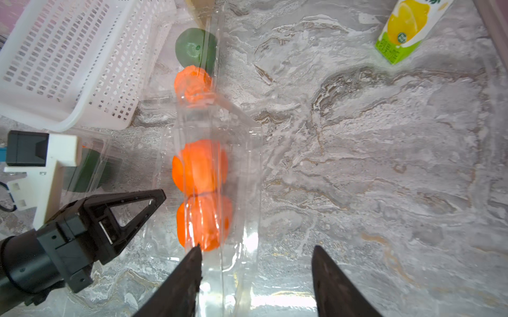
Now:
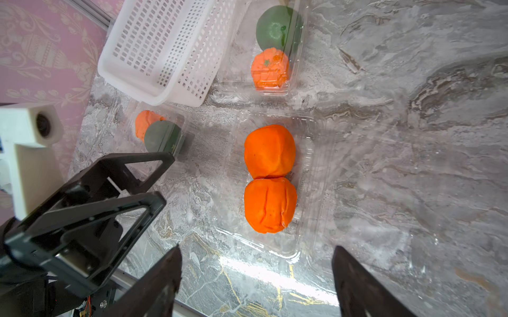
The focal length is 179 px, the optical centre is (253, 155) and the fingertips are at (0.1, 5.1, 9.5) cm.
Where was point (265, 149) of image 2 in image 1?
[198, 163]
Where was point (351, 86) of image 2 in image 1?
[268, 96]
